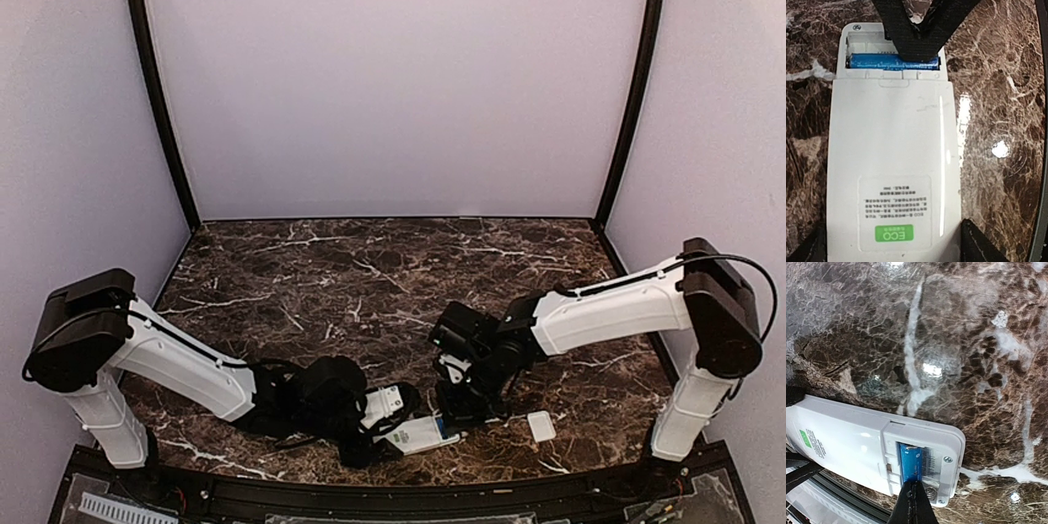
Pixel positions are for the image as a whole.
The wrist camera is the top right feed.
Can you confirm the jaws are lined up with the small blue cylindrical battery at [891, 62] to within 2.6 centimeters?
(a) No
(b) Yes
a
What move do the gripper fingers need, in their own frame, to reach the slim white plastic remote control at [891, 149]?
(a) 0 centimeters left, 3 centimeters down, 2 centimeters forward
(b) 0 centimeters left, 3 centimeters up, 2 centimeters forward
b
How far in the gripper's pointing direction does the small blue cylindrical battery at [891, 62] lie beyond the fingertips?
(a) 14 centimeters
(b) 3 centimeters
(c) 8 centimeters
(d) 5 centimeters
d
